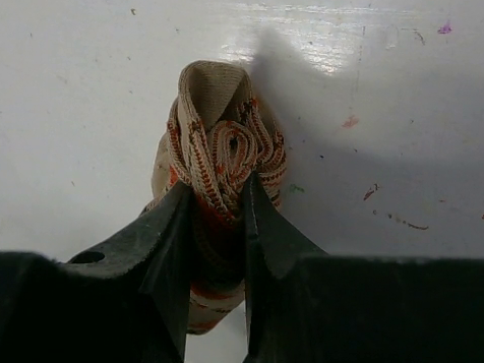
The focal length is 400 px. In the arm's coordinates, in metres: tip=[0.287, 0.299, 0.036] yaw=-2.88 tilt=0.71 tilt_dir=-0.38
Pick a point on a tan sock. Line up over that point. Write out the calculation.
Tan sock: at (223, 136)
Where the gripper would land: (256, 157)
Offset right in the image ≈ 0.006 m, ignoring height (the point only appears left of the landing spot because of the viewpoint)
Offset up in the image ≈ 0.024 m
Image right, in the arm's axes = (cos(yaw), sin(yaw)) = (cos(-2.88), sin(-2.88)) = (-0.966, -0.259)
Image up, in the arm's axes = (-sin(yaw), cos(yaw)) = (0.259, -0.966)
Move = offset right × image right + offset up × image up = 0.006 × (-0.966, -0.259) + 0.024 × (0.259, -0.966) = (0.000, -0.025) m
New position = tip + move = (0.287, 0.299) + (0.000, -0.025) = (0.287, 0.274) m
Length of the move = √(0.000² + (-0.025)²) = 0.025 m
Lined up before moving (within 0.02 m)? 0.025 ≥ 0.02, so no
